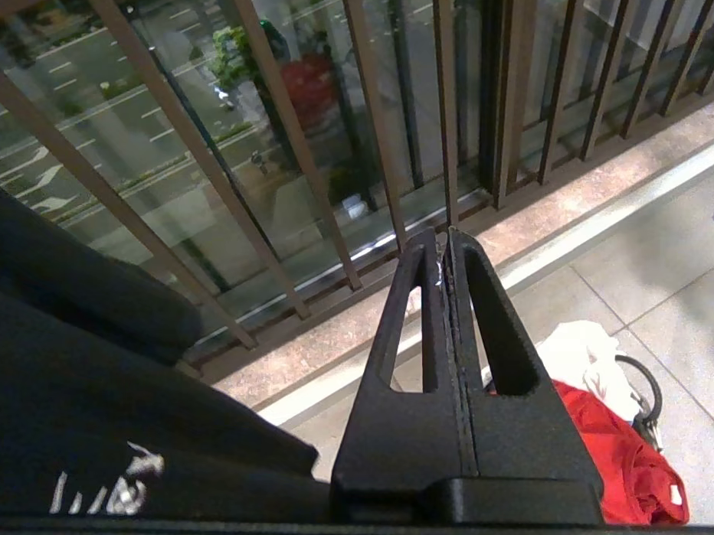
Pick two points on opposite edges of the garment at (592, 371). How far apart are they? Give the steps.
True size ≈ 11.1 cm
Endpoints: (582, 389), (612, 338)
Size in the image = √((612 - 582)² + (389 - 338)²) = 59 px
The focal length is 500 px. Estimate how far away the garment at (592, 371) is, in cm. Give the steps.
Depth = focal length · true size / size in the image = 500 · 11.1 / 59 = 94.1 cm
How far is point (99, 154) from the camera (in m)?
0.65
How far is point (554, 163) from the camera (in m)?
1.16
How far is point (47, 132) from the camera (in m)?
0.59
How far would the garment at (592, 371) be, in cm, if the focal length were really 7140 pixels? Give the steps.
Depth = focal length · true size / size in the image = 7140 · 11.1 / 59 = 1343.3 cm
